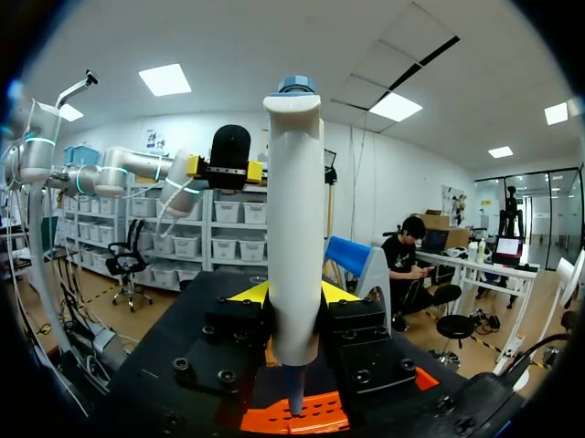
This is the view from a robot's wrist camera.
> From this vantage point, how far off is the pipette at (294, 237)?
7.7 centimeters
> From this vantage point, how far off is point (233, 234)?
231.5 centimeters
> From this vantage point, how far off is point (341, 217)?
284.5 centimeters
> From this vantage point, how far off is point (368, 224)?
296.2 centimeters
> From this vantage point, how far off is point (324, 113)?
263.0 centimeters
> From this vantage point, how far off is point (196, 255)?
197.6 centimeters
